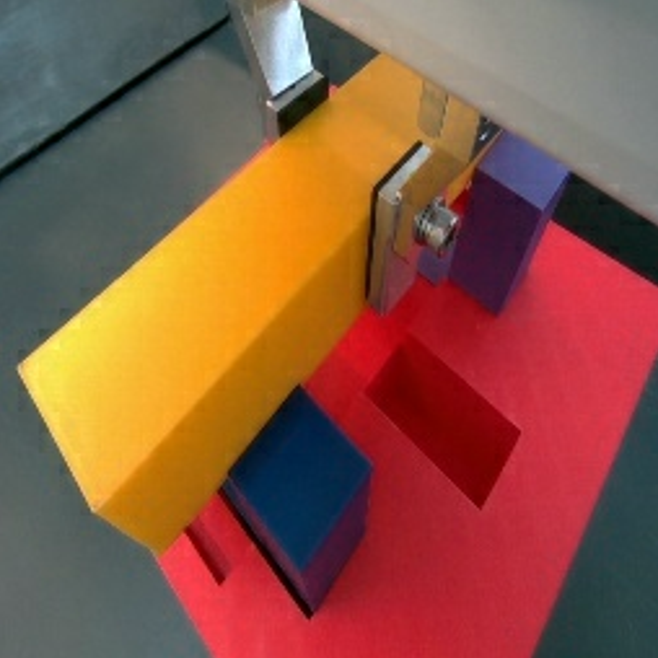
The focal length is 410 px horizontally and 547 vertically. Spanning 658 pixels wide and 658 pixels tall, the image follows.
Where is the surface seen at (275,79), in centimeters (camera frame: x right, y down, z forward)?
(-1.6, -5.8, 12.4)

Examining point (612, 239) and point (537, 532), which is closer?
point (537, 532)

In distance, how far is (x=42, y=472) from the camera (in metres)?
0.230

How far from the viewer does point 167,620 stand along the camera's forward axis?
196mm

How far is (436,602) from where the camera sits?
5.78 inches

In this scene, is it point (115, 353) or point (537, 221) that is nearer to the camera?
point (115, 353)

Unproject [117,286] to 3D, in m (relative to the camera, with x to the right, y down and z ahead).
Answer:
(-0.054, -0.008, 0.102)

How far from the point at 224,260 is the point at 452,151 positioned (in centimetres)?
6.6

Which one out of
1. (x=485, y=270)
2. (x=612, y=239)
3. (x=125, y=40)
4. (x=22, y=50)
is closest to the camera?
(x=485, y=270)

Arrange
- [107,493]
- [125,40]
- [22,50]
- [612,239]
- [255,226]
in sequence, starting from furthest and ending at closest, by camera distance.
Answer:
[125,40] → [22,50] → [612,239] → [255,226] → [107,493]

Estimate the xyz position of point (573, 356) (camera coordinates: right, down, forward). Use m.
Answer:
(0.114, 0.009, 0.189)

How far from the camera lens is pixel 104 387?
0.089 meters

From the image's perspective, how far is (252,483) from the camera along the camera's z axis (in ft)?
0.368

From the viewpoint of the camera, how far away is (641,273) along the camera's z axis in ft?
0.873

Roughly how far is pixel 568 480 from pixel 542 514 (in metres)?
0.017

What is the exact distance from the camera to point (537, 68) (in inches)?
2.19

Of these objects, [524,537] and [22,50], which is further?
[22,50]

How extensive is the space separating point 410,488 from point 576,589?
0.337 feet

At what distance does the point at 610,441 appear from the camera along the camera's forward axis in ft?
0.559

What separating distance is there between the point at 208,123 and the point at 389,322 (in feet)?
0.826

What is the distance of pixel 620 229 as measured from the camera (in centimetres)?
26.4

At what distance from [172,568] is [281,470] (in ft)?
0.245

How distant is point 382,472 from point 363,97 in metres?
0.109
